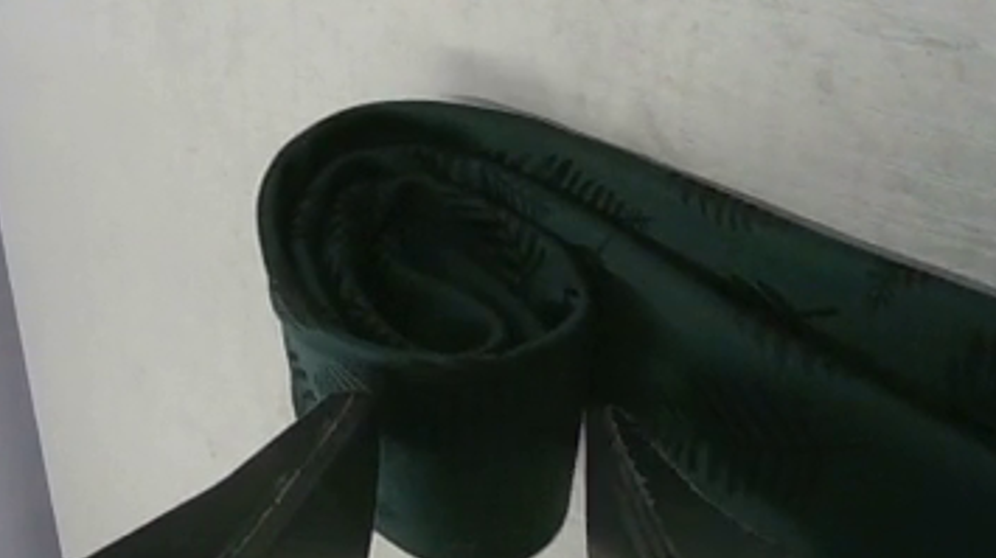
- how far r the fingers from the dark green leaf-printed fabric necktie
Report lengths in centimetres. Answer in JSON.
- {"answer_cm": 6.2}
